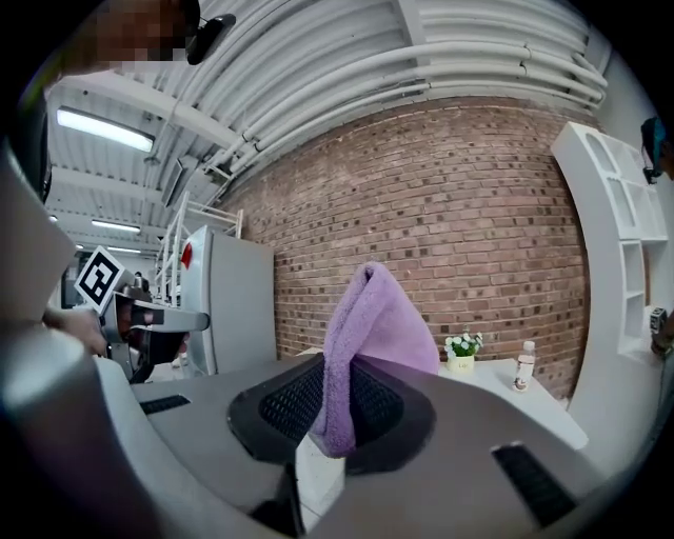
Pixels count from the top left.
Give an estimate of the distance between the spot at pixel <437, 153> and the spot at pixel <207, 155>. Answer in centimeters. Roughly 247.9 centimeters.
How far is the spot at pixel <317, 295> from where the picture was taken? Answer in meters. Roughly 1.078 meters.
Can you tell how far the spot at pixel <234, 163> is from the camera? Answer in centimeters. Roughly 134.2 centimeters.
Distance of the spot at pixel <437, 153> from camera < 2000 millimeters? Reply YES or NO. YES.
